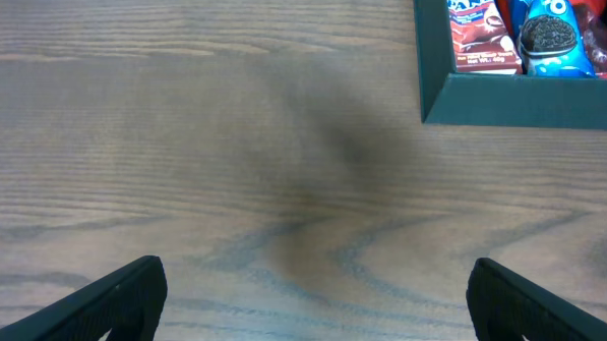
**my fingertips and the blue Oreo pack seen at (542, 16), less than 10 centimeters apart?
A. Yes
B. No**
B

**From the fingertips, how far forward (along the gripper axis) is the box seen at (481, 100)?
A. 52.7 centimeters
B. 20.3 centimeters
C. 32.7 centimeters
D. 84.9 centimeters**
B

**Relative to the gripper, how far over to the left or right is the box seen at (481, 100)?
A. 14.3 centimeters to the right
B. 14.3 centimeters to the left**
A

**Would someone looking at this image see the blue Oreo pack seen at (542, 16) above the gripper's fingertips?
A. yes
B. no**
A

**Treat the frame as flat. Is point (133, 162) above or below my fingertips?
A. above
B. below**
A

